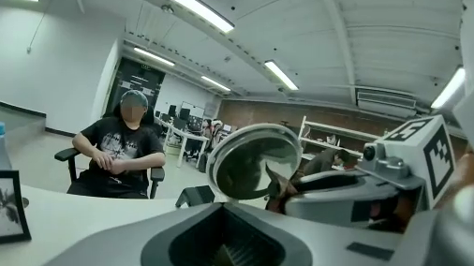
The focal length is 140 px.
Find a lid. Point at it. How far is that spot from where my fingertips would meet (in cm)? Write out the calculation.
Where the fingertips would meet: pixel (231, 200), depth ≈ 11.0 cm
Lid: pixel (236, 171), depth ≈ 17.7 cm
Ahead = object depth − fingertip depth = 17.7 − 11.0 = 6.7 cm
Right of the fingertips ≈ 1.0 cm
Down from the fingertips ≈ -0.6 cm
Distance = √(ahead² + right² + down²) = √(6.7² + 1.0² + (-0.6)²) = 6.8 cm
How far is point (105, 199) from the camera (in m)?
0.373
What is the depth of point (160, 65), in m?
4.449
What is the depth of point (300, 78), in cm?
320.6
